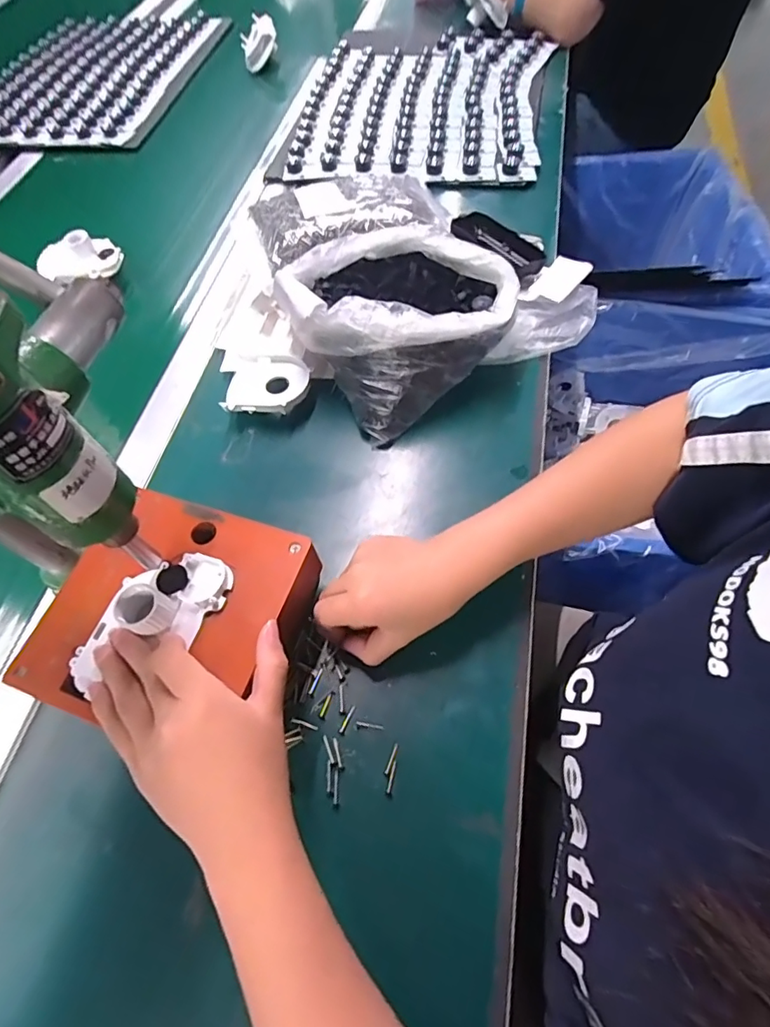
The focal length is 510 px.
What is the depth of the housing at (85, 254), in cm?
59.3
